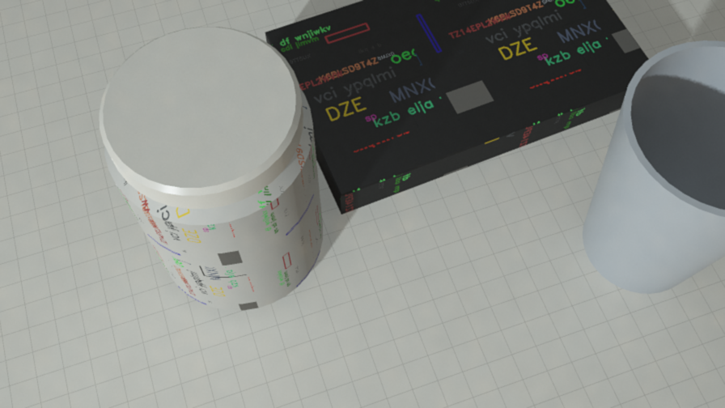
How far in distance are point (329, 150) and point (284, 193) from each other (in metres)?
0.11

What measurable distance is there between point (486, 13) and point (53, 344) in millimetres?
292

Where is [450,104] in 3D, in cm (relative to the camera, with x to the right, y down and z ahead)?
(4.7, -5.3, 42.0)

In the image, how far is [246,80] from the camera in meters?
0.30

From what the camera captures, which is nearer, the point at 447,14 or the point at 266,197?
the point at 266,197

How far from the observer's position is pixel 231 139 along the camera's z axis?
290 mm

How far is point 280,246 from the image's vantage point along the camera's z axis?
13.31 inches

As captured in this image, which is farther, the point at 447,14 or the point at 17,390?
the point at 447,14

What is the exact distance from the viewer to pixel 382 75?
1.404 feet

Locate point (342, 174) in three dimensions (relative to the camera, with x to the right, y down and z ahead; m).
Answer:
(-0.010, -0.015, 0.400)

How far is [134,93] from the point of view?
299 millimetres

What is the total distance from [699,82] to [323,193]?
0.629 ft

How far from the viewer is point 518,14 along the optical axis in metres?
0.45

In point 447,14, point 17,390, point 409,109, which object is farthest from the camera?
point 447,14

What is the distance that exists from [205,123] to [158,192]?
1.24 inches

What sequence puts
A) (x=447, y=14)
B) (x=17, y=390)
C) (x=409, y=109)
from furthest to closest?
(x=447, y=14) → (x=409, y=109) → (x=17, y=390)

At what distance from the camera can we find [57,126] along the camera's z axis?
17.28 inches

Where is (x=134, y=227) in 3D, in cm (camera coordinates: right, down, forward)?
(-12.0, 1.3, 41.1)

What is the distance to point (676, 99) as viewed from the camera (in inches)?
13.89

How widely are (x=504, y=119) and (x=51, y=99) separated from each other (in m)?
0.26

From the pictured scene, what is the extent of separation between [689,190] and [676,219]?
99 millimetres

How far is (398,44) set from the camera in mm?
438
